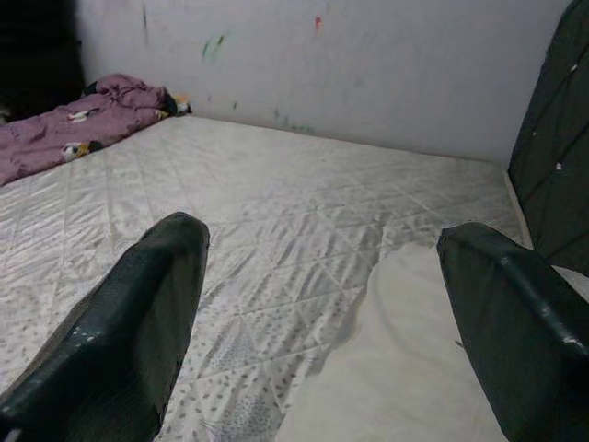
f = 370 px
> How far apart are the point at (293, 18) and the point at (541, 307) in real space, point to point?
A. 231.1cm B. 701.1cm C. 402.6cm D. 132.7cm
D.
> How far into the scene is the point at (293, 18), counting from the camera?
A. 81.4cm B. 121.3cm C. 180.8cm D. 269.4cm
B.
> am i right that the point at (359, 77) is further from camera than the point at (568, 114)
A. Yes B. No
A.
> Estimate depth: the point at (121, 279).
A. 6.5cm B. 3.8cm C. 11.3cm D. 19.7cm
A.
> which is deeper the point at (502, 354) or the point at (23, 270)
A. the point at (23, 270) B. the point at (502, 354)
A.
> If I drew a straight line from the point at (121, 279) to the point at (568, 114), how long would it be?
A. 93.3cm B. 172.4cm C. 50.5cm D. 318.6cm
A.
